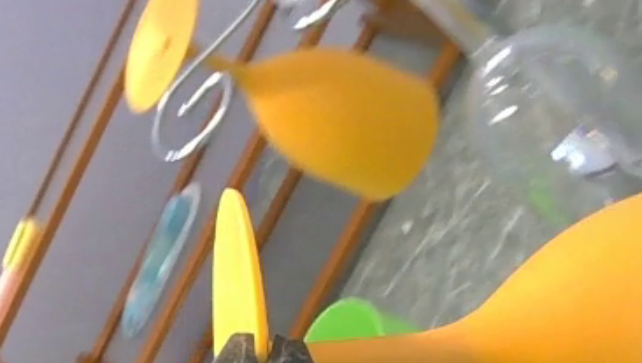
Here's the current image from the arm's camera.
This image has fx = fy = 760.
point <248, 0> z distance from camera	94 cm
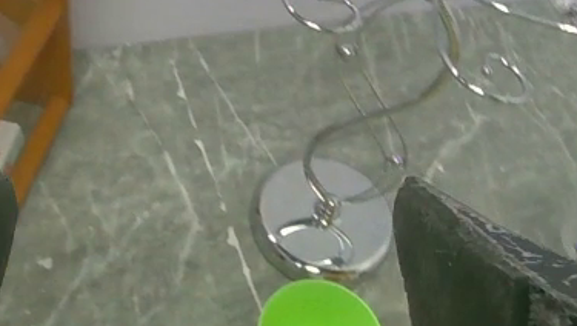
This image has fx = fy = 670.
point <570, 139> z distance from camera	85 cm
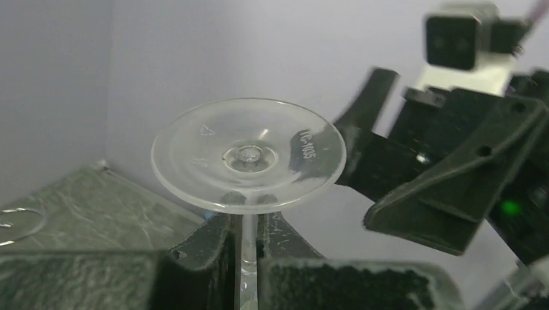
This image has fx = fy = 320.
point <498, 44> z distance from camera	22 cm
